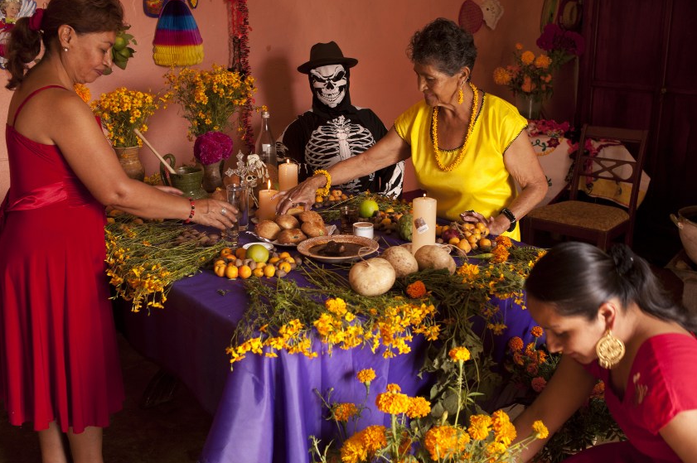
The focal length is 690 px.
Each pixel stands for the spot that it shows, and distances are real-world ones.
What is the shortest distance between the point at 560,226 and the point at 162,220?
277 centimetres

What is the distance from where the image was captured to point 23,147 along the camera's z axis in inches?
85.2

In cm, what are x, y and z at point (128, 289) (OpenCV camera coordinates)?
(-72, 19, 227)

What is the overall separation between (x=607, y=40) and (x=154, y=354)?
4.61 metres

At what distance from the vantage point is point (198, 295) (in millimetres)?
2067

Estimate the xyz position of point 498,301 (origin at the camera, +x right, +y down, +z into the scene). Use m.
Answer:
(0.45, 0.21, 2.08)

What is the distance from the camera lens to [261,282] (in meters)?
2.11

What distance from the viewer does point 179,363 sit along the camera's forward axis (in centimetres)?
227

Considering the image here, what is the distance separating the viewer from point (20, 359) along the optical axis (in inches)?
92.3

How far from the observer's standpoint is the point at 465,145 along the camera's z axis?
2931mm

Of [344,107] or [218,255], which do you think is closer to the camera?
[218,255]

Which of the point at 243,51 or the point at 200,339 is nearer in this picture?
the point at 200,339

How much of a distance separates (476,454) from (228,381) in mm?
698

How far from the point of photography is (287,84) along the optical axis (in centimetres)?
458

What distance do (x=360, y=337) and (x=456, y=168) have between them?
1346 mm

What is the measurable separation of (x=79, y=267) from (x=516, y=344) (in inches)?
56.0

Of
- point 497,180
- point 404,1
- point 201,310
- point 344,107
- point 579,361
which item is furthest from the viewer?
point 404,1

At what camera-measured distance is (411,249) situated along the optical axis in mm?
2365

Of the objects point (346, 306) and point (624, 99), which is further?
point (624, 99)

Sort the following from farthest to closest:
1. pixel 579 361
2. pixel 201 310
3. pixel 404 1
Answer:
1. pixel 404 1
2. pixel 201 310
3. pixel 579 361

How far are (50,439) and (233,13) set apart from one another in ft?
8.86

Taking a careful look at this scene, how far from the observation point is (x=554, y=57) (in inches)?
217

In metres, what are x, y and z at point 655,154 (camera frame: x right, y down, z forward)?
(2.41, -0.60, 5.46)
